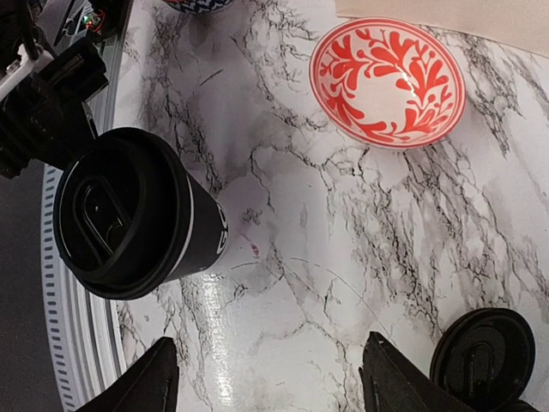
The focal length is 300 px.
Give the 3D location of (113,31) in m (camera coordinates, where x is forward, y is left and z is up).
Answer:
(0.330, 0.218, 0.244)

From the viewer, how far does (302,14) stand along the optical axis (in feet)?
0.899

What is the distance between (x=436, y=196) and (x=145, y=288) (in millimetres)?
218

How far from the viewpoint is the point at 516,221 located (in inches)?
7.61

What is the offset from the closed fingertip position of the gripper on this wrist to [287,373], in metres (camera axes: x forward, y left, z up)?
(0.115, -0.015, -0.083)

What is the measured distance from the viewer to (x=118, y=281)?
0.426ft

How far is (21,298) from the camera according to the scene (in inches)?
11.07

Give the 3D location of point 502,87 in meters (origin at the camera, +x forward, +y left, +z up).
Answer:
(0.216, -0.236, 0.118)

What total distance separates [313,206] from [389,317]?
10.7 centimetres

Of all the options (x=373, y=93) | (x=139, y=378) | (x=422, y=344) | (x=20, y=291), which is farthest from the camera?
(x=20, y=291)

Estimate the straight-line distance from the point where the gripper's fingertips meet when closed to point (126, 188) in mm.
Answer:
107

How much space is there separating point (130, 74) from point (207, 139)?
150 millimetres

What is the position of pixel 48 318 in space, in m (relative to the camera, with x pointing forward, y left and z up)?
(0.266, 0.260, -0.136)

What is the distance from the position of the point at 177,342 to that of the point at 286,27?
1.060 feet

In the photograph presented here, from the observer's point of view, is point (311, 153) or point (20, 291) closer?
point (311, 153)

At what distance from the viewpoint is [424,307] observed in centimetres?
19.8

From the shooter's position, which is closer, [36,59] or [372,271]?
[36,59]

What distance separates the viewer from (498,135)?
0.210 meters

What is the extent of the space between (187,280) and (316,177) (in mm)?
138

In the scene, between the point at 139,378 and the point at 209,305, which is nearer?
the point at 139,378

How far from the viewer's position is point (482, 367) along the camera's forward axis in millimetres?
161

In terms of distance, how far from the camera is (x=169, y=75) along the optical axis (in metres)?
0.290

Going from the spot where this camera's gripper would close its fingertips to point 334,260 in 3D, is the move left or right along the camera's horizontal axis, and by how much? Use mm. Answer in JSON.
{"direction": "right", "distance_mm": 50}

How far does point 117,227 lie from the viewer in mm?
142

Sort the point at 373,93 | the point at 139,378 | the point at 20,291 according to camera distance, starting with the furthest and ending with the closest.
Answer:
1. the point at 20,291
2. the point at 373,93
3. the point at 139,378

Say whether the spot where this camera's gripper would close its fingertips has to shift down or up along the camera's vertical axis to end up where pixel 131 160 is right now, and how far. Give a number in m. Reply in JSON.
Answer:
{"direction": "up", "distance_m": 0.073}

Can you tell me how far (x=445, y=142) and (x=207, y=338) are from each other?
0.860 feet
